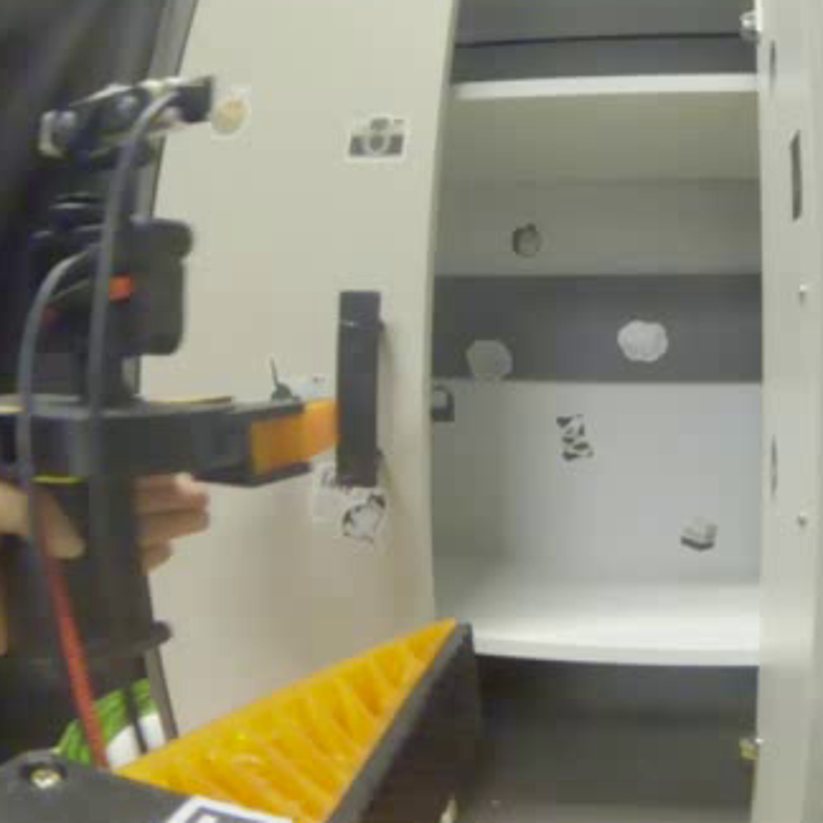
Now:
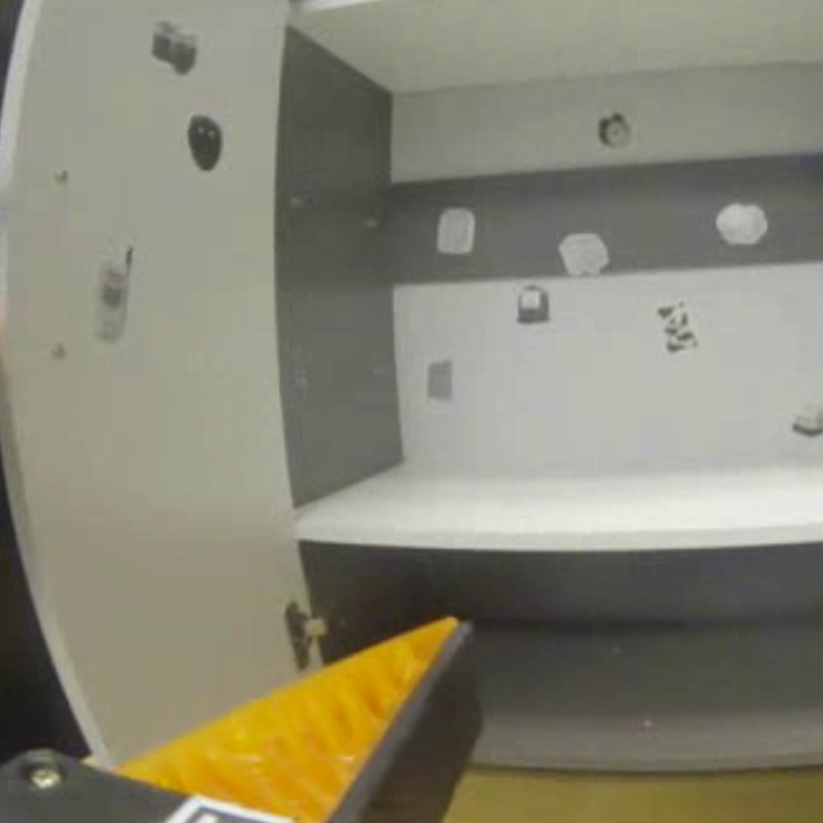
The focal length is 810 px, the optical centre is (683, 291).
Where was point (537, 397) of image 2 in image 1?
[438, 498]
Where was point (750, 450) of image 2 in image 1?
[637, 564]
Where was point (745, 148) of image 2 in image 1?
[652, 265]
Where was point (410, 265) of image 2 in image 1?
hidden
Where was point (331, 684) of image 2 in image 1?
on the gripper
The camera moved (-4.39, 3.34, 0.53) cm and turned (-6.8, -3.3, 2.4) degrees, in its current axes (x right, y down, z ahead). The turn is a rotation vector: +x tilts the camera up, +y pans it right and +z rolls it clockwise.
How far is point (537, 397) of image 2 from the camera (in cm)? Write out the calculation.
In image 1: (438, 498)
Lens distortion: too large to triangulate
Depth by eye ≈ 77.4 cm
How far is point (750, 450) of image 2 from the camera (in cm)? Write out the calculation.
In image 1: (637, 564)
Lens distortion: too large to triangulate
Depth by eye ≈ 77.8 cm
